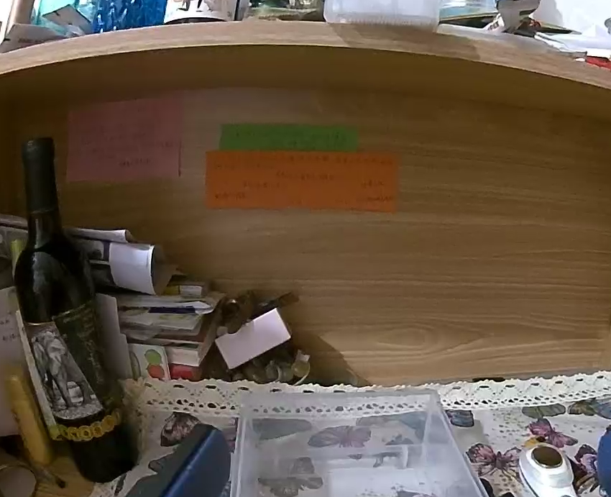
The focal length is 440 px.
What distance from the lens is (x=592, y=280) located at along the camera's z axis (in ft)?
1.589

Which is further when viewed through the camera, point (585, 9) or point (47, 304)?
point (585, 9)

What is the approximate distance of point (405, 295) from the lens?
0.498m

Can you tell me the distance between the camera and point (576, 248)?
1.562ft

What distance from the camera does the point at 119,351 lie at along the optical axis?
37.5 cm

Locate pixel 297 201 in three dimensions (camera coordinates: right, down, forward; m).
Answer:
(-0.009, -0.050, 0.475)

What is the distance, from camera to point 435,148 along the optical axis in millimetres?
456

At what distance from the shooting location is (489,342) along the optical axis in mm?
508

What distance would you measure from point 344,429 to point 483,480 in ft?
0.457

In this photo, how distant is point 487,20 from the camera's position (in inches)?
9.84

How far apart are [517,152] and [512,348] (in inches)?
9.82

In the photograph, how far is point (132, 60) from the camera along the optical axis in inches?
10.27

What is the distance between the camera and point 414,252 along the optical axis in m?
0.486

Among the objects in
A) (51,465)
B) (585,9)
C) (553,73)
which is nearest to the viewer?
(553,73)

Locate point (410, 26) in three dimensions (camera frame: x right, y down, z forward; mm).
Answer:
(52, -128, 226)

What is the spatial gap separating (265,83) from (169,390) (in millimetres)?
304

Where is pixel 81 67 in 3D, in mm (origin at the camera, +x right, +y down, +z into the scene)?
(-164, -128, 265)

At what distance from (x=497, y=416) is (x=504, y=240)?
204 mm

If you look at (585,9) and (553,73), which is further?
(585,9)

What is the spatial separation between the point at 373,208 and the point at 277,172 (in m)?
0.110

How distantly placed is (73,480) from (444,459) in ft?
1.114

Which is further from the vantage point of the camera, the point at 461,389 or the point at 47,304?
the point at 461,389

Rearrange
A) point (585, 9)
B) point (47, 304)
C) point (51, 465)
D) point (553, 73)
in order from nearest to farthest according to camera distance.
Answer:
point (553, 73), point (47, 304), point (51, 465), point (585, 9)
